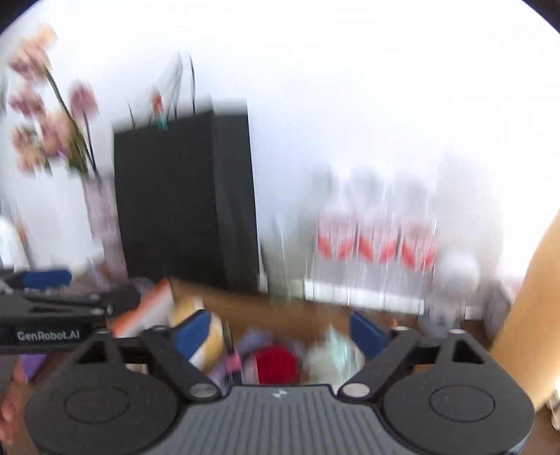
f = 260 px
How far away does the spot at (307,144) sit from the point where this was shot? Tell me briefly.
It's roughly 14.7 inches from the lens.

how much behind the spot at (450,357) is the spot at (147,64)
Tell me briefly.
About 12.6 inches.

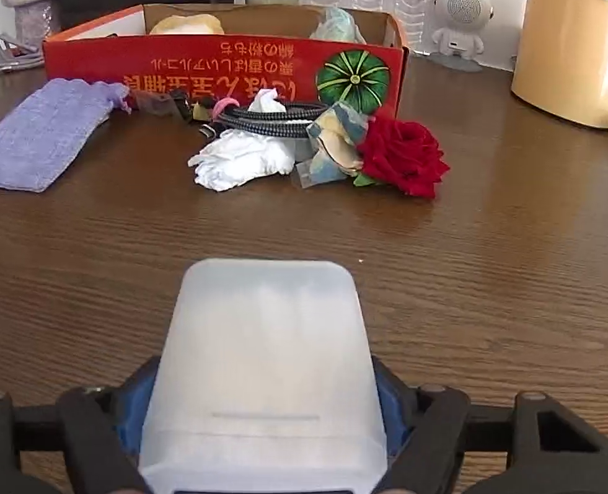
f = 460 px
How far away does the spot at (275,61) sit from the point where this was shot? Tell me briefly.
It's roughly 13.4 inches from the lens.

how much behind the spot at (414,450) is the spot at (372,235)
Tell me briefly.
About 6.9 inches.

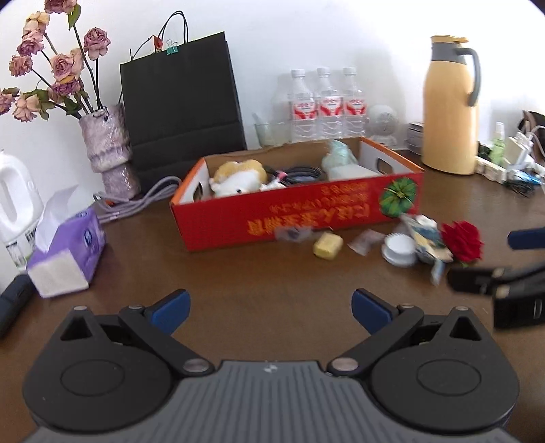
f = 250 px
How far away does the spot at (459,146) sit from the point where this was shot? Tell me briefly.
It's roughly 15.9 inches from the lens.

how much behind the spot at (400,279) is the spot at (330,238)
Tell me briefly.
About 2.3 inches.

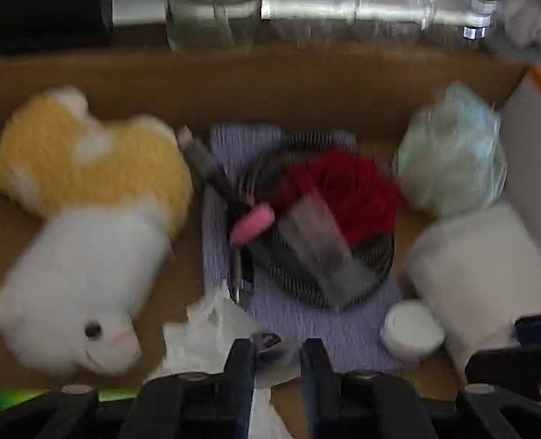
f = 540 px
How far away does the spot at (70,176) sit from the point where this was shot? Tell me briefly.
It's roughly 8.4 inches from the lens.

